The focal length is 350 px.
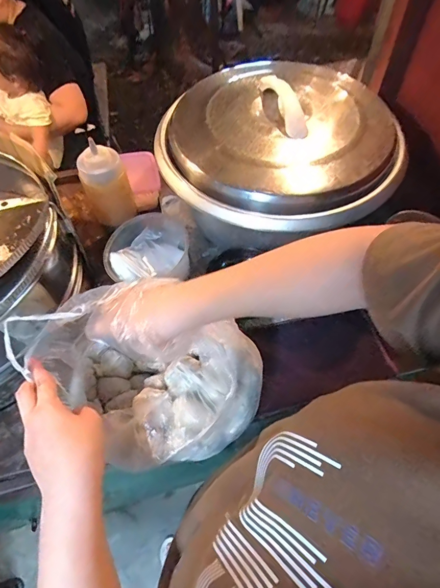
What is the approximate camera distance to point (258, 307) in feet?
1.351

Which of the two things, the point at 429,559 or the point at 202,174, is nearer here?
the point at 429,559

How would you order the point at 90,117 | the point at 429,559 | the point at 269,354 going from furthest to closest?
the point at 90,117 → the point at 269,354 → the point at 429,559

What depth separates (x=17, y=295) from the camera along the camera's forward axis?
462mm

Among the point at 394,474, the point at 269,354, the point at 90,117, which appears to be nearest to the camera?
the point at 394,474

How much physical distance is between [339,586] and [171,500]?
4.232ft

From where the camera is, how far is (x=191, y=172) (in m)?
0.550

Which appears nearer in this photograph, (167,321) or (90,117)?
(167,321)

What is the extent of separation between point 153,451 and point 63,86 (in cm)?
138.4

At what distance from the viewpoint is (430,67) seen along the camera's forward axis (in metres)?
0.751

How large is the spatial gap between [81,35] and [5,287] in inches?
76.87

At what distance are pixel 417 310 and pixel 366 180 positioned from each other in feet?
0.974

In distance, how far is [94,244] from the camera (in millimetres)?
724

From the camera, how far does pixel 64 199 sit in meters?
0.778

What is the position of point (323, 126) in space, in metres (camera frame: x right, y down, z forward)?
(0.176, -0.285, 0.594)

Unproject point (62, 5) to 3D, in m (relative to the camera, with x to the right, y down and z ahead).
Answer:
(-0.750, -1.372, 1.663)

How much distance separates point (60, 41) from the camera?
1262 millimetres

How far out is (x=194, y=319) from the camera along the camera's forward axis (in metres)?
0.405

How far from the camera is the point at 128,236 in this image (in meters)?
0.634

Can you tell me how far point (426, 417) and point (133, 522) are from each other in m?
1.370

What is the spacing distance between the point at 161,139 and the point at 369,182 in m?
0.349

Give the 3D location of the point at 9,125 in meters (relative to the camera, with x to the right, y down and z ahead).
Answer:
(-0.739, -0.594, 1.229)

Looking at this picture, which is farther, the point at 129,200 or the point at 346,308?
the point at 129,200
